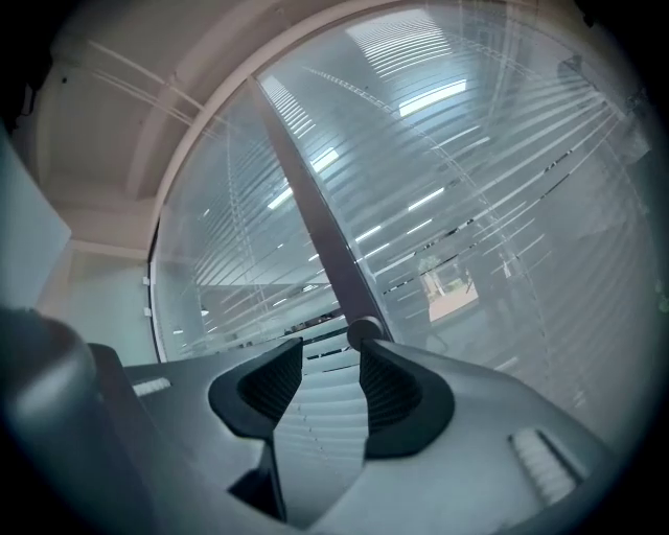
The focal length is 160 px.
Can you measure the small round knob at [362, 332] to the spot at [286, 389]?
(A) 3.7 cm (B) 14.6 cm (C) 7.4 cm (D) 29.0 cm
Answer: C
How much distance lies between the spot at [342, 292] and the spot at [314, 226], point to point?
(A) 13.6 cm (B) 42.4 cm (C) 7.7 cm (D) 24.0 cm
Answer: C
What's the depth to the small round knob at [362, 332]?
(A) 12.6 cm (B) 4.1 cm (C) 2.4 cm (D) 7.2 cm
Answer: A
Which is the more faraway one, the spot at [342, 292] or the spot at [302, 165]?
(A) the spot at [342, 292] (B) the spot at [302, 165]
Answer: B
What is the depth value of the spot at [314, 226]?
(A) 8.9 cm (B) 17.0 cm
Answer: B
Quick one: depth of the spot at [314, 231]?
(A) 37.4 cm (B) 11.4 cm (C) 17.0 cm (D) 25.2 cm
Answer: C
